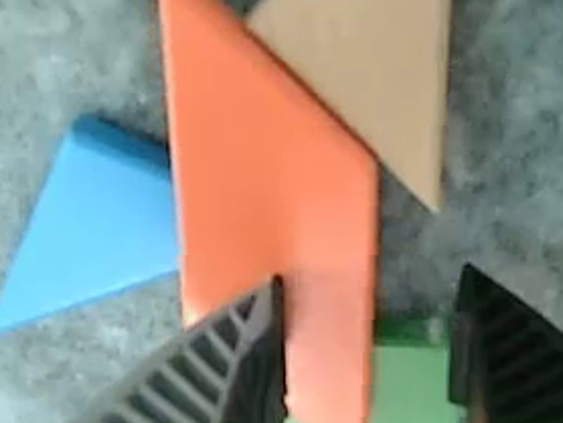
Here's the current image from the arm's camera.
The tan triangle at pixel (379,29): less than 0.047m from camera? -> nope
Find the distance between point (353,347) and the camera. Measure in m. -> 0.126m
the camera and point (373,181) more than 0.2m apart? -> nope
How far does the camera sit from point (136,96) (m)? -> 0.119m
